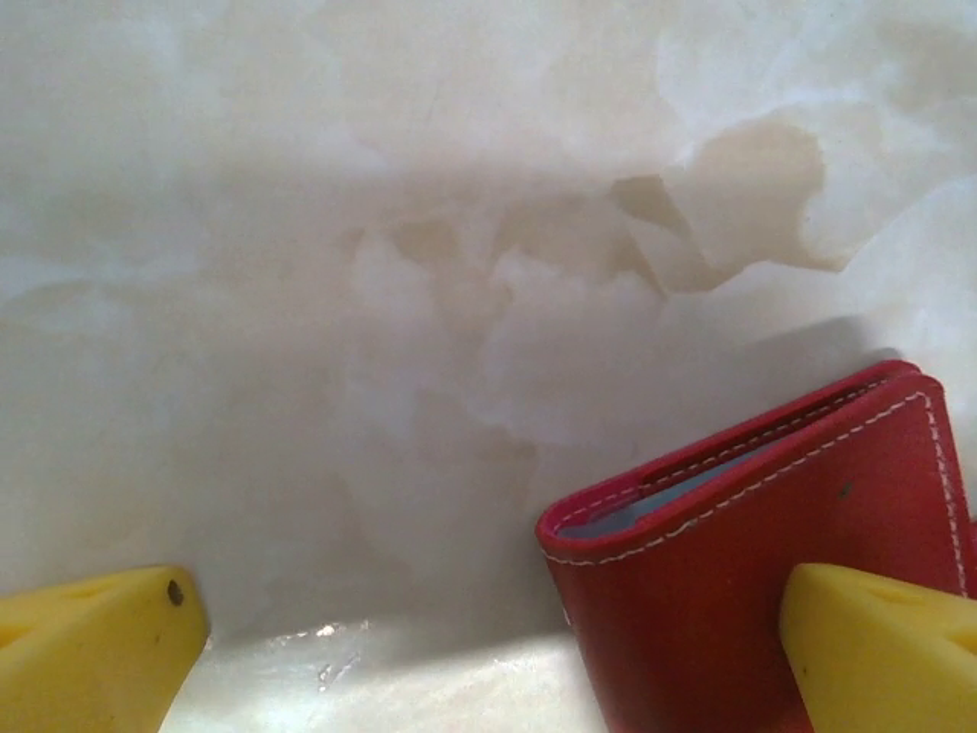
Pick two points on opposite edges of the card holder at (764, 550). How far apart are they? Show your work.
Physical size ≈ 7.1 cm
Edges: (584, 659), (966, 496)
Size in the image = sqrt((966 - 584)^2 + (659 - 496)^2) = 415 px
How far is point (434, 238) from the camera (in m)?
0.093
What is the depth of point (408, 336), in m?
0.094
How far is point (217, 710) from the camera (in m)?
0.096
